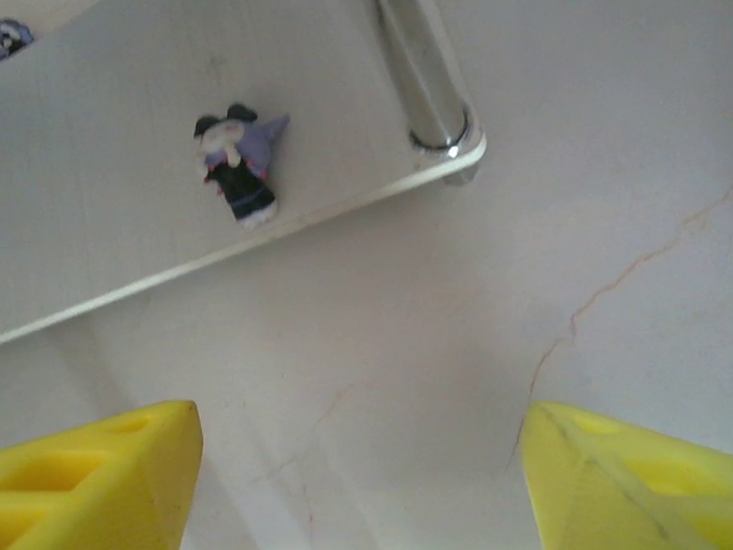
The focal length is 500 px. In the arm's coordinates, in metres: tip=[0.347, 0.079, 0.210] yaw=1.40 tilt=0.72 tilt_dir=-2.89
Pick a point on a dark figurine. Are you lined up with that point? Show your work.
Dark figurine: pixel (236, 143)
Spot straight below the gripper: (477, 369)
Offset right in the image ≈ -0.100 m
Offset up in the image ≈ 0.108 m
Image right, in the arm's axes = (cos(yaw), sin(yaw)) = (cos(1.40), sin(1.40)) = (0.170, 0.985)
Image up, in the arm's axes = (-sin(yaw), cos(yaw)) = (-0.985, 0.170)
Move = offset right × image right + offset up × image up = -0.100 × (0.170, 0.985) + 0.108 × (-0.985, 0.170) = (-0.123, -0.080) m
New position = tip + move = (0.347, 0.079) + (-0.123, -0.080) = (0.224, -0.001) m
Distance to move = √((-0.123)² + (-0.080)²) = 0.147 m
Lined up (within 0.02 m)? 0.147 ≥ 0.02, so no
